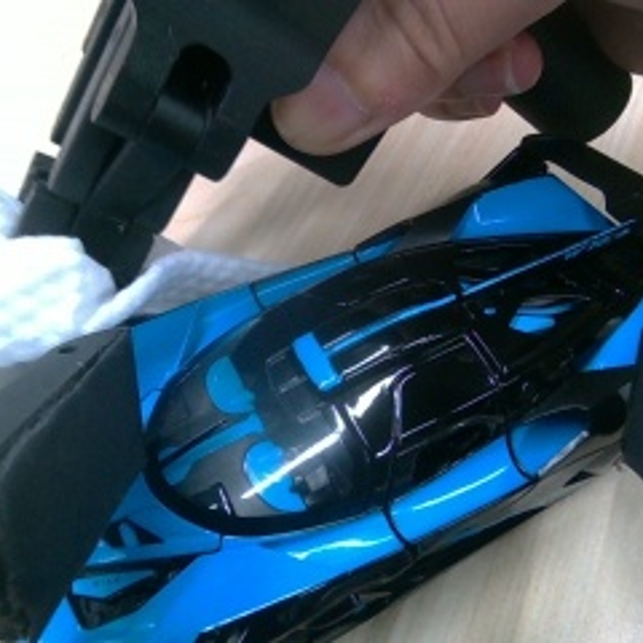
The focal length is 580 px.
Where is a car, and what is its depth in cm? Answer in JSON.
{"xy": [384, 395], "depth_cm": 9.5}
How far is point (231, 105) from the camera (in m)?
0.08
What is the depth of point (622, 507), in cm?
11.7
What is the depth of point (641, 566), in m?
0.11
